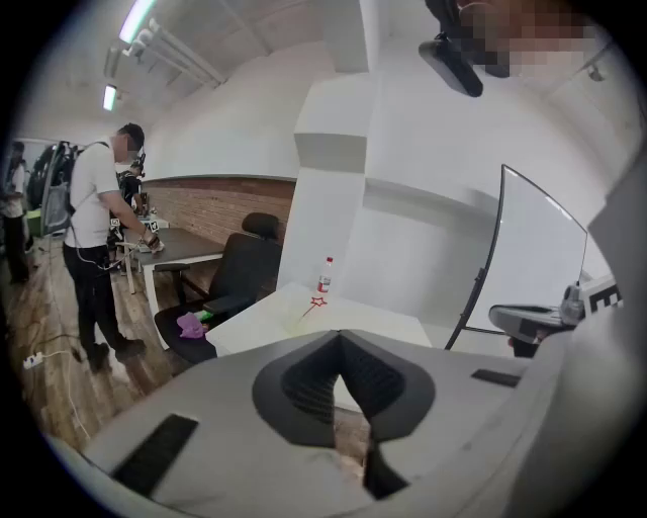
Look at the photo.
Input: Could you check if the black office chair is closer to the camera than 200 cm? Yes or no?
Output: Yes
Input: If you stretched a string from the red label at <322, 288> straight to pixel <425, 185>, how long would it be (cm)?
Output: A straight line from the red label at <322, 288> to pixel <425, 185> would be 76.9 cm long.
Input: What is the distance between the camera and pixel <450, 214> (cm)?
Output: From where the picture was taken, pixel <450, 214> is about 78.0 cm away.
